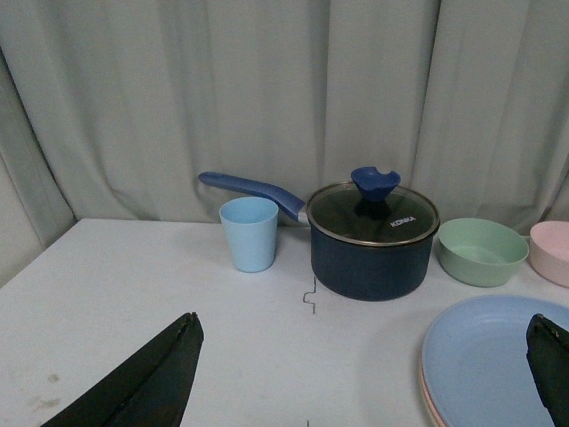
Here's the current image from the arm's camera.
Prompt: How far forward along the approach axis does the light blue plate at pixel (478, 379) sit relative to the gripper's fingertips?
Response: about 18.8 cm

Prompt: Which side would I find the light blue plate at pixel (478, 379) on relative to my fingers, left or right?
Response: right

Prompt: The light blue plate at pixel (478, 379): does the gripper go up or down in its camera picture to point straight at it?
Response: down

